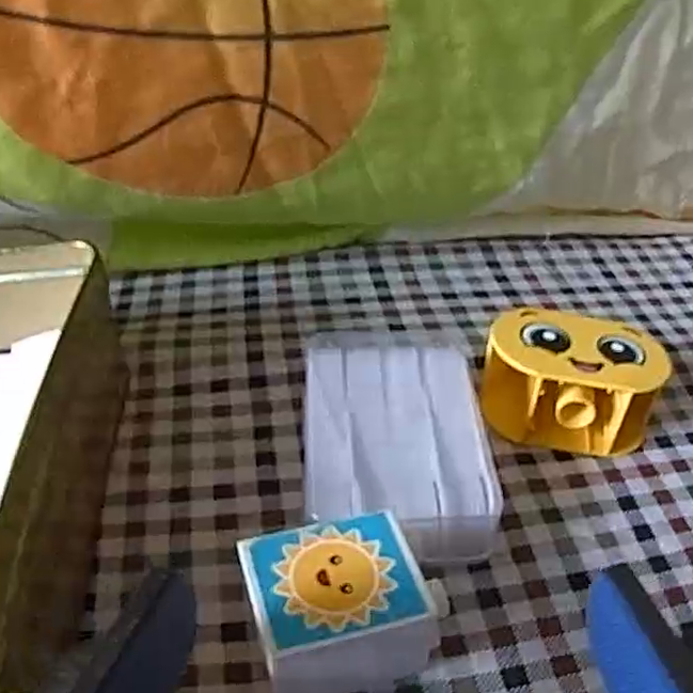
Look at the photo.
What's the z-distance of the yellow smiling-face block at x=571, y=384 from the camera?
around 20.3 centimeters
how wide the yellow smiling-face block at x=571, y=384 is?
around 5.5 centimeters
